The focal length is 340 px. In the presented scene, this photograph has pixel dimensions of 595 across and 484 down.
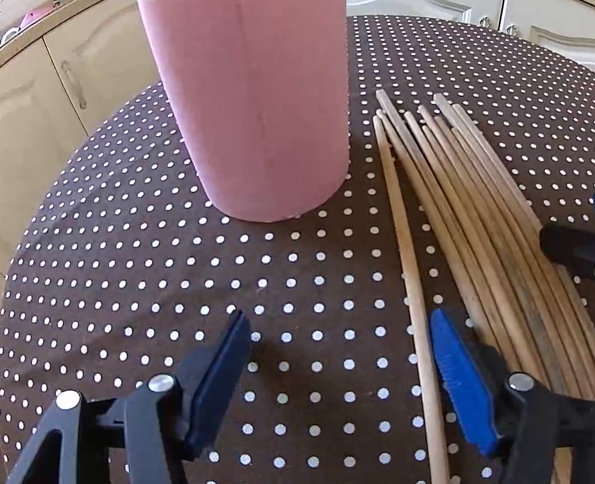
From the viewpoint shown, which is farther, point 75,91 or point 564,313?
point 75,91

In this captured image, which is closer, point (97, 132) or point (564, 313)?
point (564, 313)

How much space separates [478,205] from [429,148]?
4.4cm

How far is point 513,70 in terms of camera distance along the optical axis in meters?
0.221

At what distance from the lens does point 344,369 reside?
0.113 metres

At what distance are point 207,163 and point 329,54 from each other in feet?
0.216

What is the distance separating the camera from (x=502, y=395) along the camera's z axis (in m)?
0.067

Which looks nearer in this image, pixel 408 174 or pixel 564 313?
pixel 564 313

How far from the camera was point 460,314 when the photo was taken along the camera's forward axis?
11.7 centimetres

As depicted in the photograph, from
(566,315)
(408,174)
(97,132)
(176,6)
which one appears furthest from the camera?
(97,132)

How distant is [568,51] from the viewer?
13.61 inches

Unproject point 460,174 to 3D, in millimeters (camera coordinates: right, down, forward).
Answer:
(80, -33, 153)

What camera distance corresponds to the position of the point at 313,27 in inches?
3.61

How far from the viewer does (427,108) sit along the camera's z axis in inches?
7.60

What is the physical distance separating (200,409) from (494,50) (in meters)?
0.348

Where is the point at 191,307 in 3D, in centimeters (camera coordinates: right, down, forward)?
(-4.4, 2.7, 13.5)

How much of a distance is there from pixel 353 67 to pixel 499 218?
16.6cm

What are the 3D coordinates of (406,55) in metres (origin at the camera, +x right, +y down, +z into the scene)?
(0.087, -0.155, 0.243)

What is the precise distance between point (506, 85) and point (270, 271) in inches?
8.80

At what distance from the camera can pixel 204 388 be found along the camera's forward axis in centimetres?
7.8

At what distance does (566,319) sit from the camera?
0.103m

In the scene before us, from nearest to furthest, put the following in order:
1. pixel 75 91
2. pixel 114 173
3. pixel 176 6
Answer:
pixel 176 6, pixel 114 173, pixel 75 91

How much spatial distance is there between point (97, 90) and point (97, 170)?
2.196 feet
